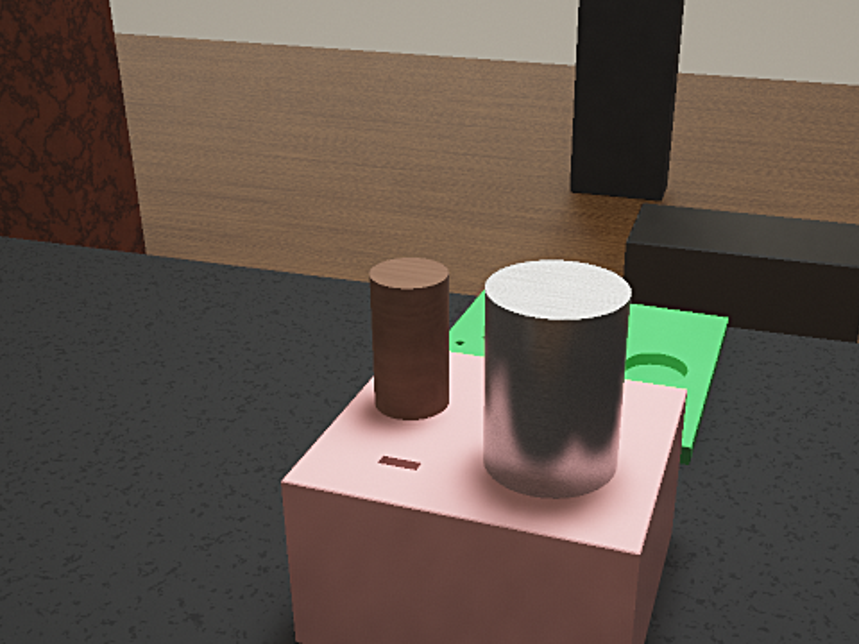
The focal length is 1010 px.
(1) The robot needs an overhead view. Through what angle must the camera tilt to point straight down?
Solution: 64°
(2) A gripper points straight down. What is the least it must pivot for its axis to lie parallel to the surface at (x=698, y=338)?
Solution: 90°
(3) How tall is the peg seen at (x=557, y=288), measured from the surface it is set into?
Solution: 7 centimeters
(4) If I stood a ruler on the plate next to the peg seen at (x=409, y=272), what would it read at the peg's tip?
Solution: 6 centimeters
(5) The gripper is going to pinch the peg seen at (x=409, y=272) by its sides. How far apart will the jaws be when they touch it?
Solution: 3 centimeters
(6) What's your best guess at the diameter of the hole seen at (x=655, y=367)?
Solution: 4 centimeters
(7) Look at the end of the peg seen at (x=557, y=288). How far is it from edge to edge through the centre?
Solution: 5 centimeters
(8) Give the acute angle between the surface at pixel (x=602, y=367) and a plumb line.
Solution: 0°
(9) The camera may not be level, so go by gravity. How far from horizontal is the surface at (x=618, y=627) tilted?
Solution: 90°
